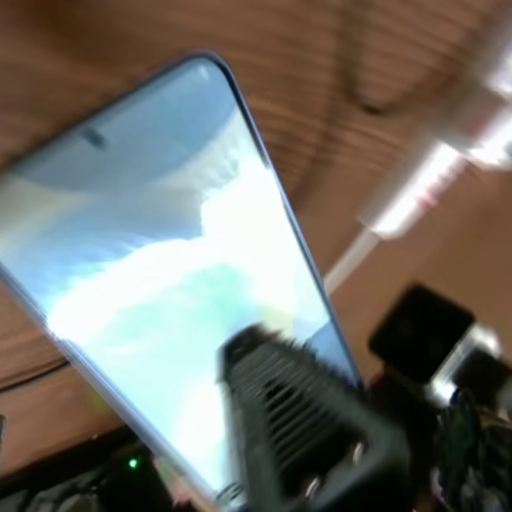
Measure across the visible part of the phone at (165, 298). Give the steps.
Real span ≈ 7.6 cm
Endpoints: (71, 359), (292, 217)
Span in pixels = √((292 - 71)² + (359 - 217)²) = 263 px
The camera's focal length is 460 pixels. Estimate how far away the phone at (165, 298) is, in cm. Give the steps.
Depth = focal length × real span / span in pixels = 460 × 7.6 / 263 = 13.3 cm
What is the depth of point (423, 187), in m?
0.410
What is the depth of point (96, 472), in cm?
43.0
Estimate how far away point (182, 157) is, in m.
0.117
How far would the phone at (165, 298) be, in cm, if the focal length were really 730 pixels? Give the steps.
Depth = focal length × real span / span in pixels = 730 × 7.6 / 263 = 21.1 cm
